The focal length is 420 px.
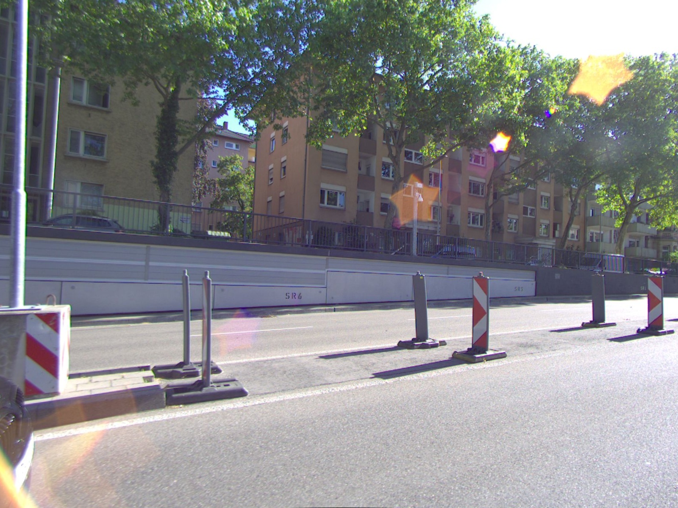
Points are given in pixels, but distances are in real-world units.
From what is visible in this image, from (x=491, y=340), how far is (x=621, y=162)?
27.6 meters

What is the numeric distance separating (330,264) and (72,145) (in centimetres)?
1740

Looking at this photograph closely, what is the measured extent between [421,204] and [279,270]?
75.6ft

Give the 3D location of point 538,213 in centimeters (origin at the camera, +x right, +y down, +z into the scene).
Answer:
(2051, -399, 4249)

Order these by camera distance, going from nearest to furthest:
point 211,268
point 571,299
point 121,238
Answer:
point 121,238, point 211,268, point 571,299

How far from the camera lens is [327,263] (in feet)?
50.1

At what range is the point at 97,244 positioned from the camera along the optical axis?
460 inches

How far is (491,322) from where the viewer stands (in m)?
10.2

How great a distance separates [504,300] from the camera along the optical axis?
1812cm

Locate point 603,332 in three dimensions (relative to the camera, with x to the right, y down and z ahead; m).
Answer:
(5.39, 1.54, 8.40)

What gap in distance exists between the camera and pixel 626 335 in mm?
8157

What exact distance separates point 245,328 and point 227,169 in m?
54.0

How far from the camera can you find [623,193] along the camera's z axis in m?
41.0

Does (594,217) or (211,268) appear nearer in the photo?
(211,268)

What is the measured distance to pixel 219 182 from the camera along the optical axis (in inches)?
2032

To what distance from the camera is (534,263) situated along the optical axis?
21.0 m

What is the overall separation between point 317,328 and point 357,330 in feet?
3.31

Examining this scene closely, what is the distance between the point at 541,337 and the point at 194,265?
388 inches

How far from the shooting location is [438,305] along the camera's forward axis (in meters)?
15.7

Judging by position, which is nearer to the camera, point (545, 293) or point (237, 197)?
point (545, 293)

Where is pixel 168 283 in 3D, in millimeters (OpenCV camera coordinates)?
(-5083, 848, 12540)

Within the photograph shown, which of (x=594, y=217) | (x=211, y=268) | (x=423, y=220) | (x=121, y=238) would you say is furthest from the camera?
(x=594, y=217)

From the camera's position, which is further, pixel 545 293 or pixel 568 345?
pixel 545 293
